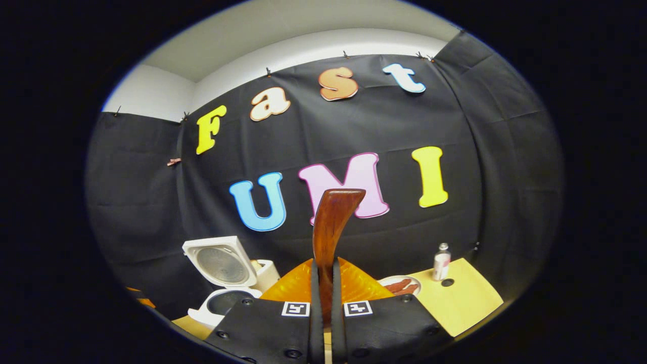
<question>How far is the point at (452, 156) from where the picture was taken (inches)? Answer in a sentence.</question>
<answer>The point at (452, 156) has a depth from the camera of 22.7 inches.</answer>
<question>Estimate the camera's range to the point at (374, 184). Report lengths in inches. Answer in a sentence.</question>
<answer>Looking through the camera, the point at (374, 184) is about 26.1 inches away.</answer>
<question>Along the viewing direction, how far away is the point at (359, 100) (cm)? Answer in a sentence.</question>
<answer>The point at (359, 100) has a depth from the camera of 65.9 centimetres.</answer>
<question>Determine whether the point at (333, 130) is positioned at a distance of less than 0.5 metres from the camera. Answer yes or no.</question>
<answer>No.</answer>
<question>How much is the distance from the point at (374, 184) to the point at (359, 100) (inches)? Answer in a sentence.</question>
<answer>The point at (359, 100) lies at a distance from the point at (374, 184) of about 17.9 inches.</answer>
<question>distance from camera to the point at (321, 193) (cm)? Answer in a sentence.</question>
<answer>In this image, the depth of the point at (321, 193) is roughly 70.8 centimetres.</answer>
